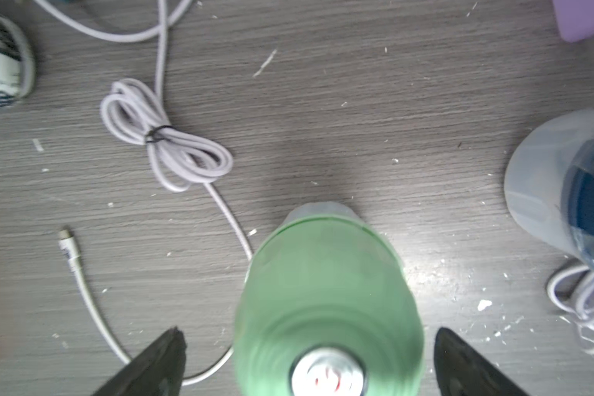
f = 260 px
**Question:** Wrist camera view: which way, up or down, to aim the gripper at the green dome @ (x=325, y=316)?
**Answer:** up

